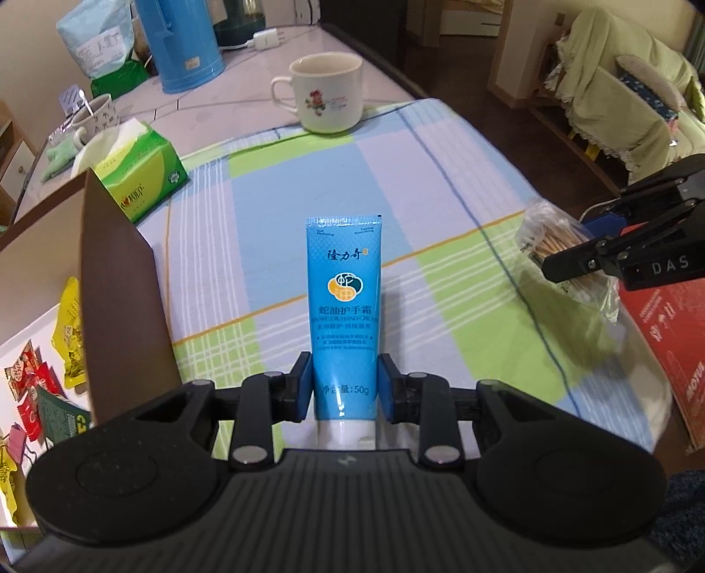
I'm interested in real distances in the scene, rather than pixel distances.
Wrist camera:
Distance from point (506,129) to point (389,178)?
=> Around 1704 mm
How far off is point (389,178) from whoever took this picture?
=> Around 328 mm
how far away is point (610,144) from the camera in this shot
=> Around 1195 mm
